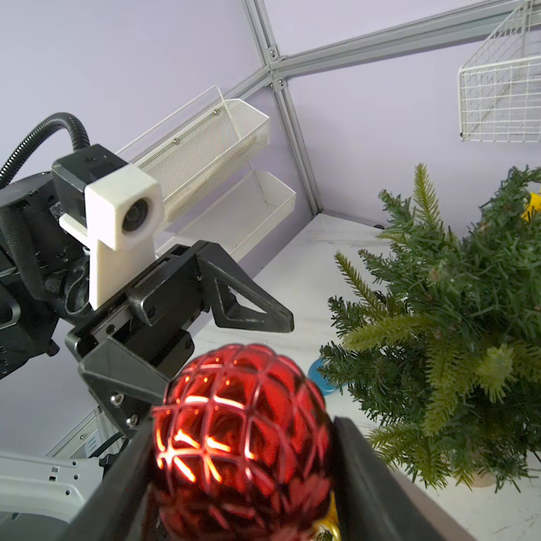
- How far am I from the red lattice ornament at x=241, y=423, measured at the fingertips? Roughly is fine.
- 1 inch.
